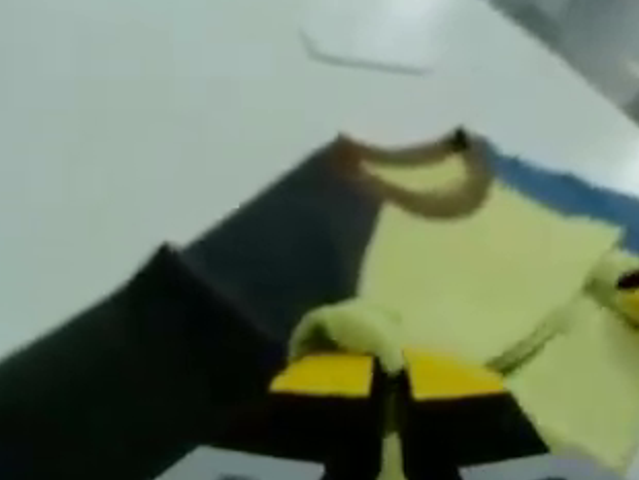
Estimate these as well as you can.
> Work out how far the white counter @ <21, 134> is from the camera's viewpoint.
18.5 centimetres
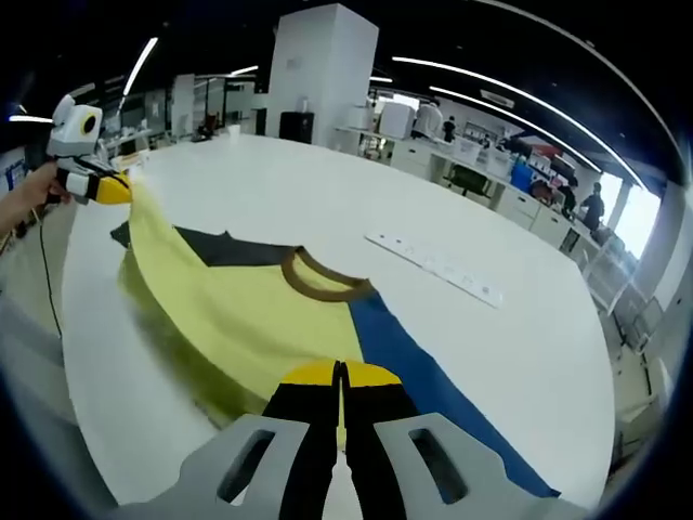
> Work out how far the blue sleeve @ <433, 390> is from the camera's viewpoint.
21.1 centimetres
